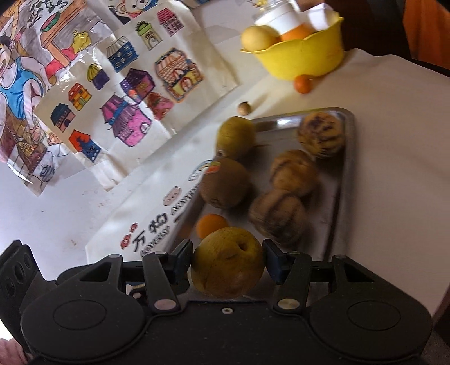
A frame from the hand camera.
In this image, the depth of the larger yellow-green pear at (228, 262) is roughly 4.4 in.
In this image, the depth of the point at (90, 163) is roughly 14.8 in.
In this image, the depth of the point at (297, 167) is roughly 7.3 in.
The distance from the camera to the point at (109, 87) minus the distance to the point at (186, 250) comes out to 7.9 in.
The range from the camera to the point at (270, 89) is 15.4 in.
